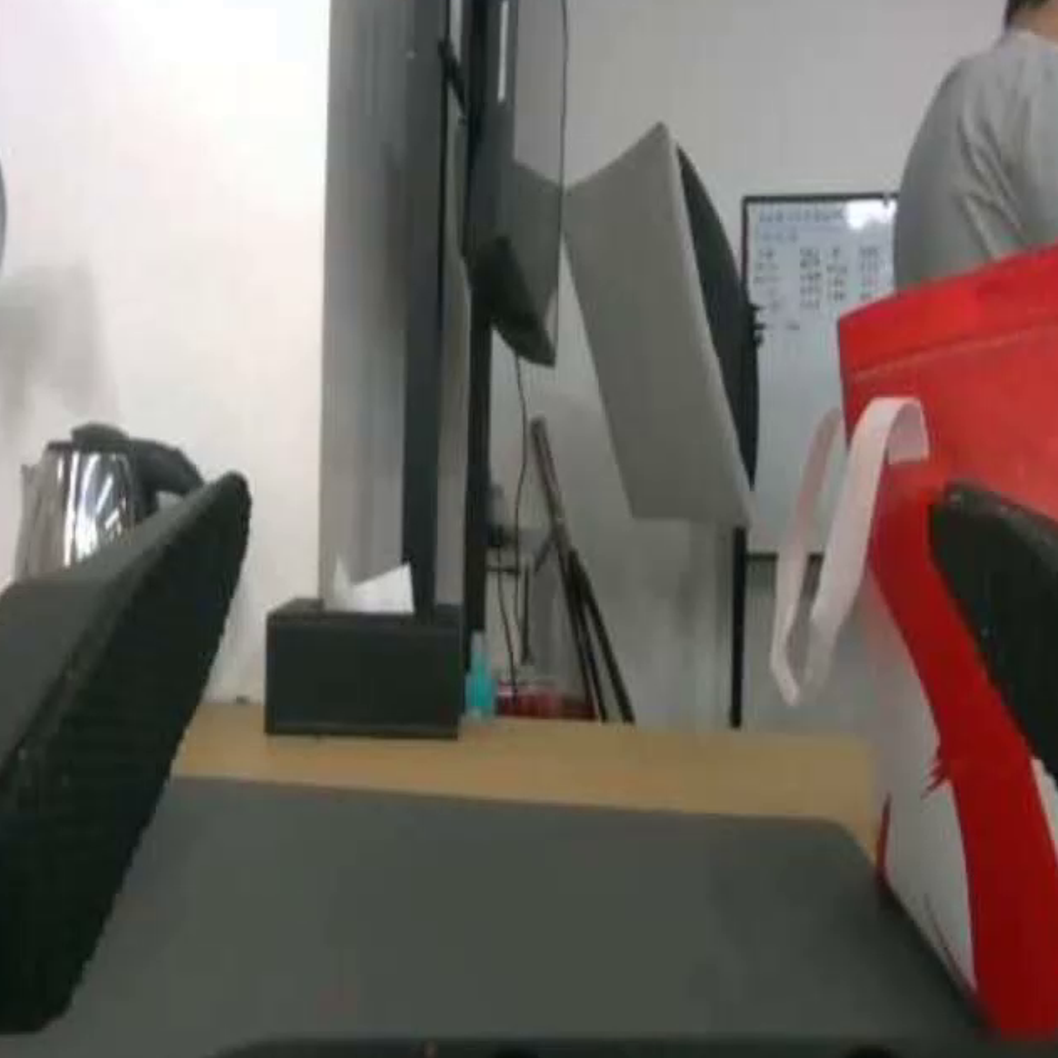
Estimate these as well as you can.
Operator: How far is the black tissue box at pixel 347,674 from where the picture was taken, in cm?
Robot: 84.8 centimeters
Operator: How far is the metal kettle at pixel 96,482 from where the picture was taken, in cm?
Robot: 85.6 centimeters
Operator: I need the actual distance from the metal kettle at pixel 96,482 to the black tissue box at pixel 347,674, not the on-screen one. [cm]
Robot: 30.5 centimeters
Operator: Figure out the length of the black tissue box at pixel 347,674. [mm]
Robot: 200 millimeters
